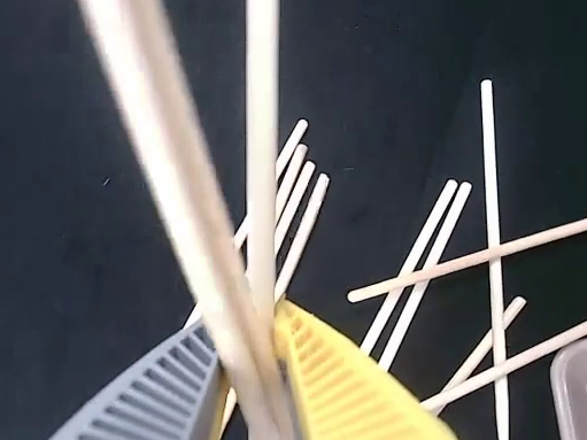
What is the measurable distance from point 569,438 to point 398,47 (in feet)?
0.732

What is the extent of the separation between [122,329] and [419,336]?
0.155 meters

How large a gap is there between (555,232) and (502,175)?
4.0 centimetres

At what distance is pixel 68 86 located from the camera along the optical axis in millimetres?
297

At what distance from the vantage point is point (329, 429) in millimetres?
92

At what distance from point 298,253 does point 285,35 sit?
128mm

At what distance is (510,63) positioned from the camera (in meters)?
0.302

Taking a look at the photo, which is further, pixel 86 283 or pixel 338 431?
pixel 86 283

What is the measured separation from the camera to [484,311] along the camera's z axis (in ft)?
0.886

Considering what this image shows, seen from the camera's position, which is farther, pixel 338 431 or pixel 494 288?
pixel 494 288

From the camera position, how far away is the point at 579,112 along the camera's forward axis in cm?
29.3

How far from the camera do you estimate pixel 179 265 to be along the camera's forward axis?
0.277 m

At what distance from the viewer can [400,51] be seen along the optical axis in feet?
0.997

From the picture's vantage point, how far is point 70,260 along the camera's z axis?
27.9cm

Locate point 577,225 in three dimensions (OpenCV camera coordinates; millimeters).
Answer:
(147, 3, 278)

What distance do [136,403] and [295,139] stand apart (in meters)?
0.210

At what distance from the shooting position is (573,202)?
280 millimetres

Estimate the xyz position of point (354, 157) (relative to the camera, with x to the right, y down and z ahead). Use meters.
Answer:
(0.033, -0.034, 0.287)

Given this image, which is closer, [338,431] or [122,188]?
[338,431]

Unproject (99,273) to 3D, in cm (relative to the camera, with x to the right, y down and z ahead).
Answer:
(-10.4, 2.9, 27.7)

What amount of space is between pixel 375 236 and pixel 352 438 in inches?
7.66
